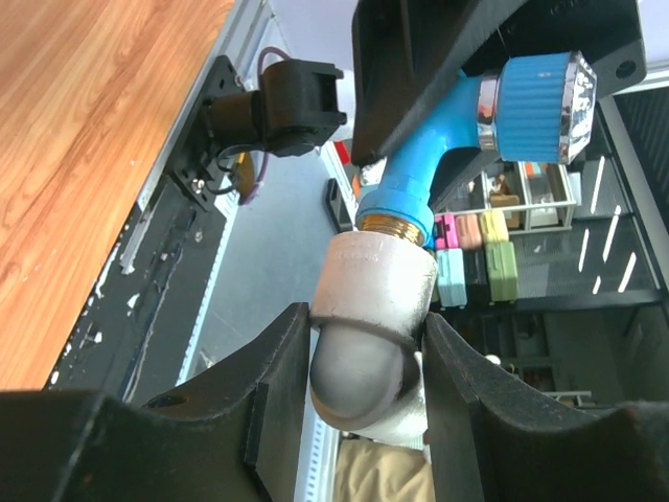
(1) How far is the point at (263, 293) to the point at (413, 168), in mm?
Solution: 466 mm
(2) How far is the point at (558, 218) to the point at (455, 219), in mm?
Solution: 1019 mm
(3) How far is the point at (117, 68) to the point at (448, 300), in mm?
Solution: 4054 mm
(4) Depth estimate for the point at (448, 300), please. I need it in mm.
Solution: 4193 mm
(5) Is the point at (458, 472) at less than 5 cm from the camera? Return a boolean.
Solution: False
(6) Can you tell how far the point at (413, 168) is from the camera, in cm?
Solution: 15.8 cm
